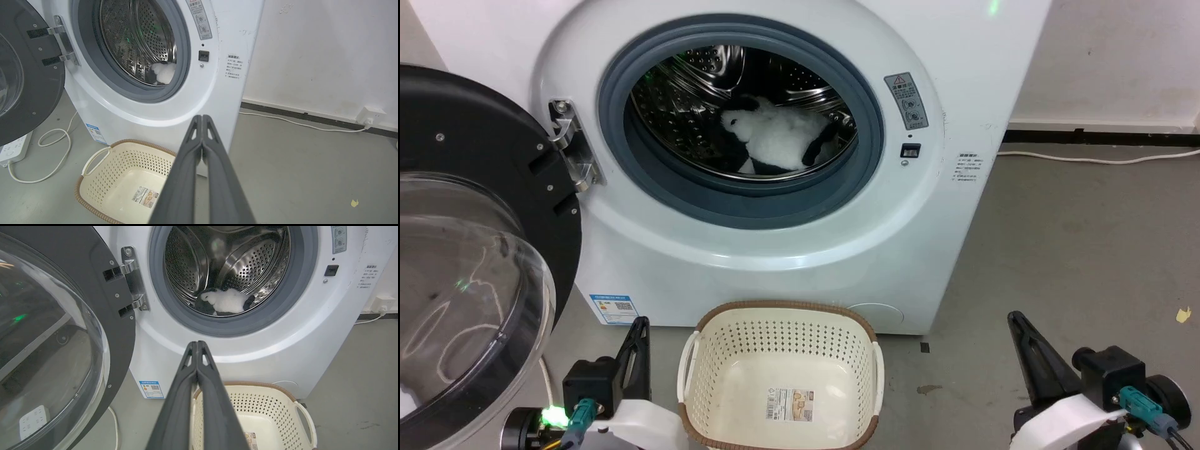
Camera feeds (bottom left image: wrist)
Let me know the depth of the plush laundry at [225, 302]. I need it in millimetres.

532 mm

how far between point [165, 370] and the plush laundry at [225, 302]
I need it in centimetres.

29.9 cm

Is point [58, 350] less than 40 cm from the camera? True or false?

true

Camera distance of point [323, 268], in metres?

0.310 m

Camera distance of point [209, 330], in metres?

0.421 m

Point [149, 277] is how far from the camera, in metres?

0.338 m

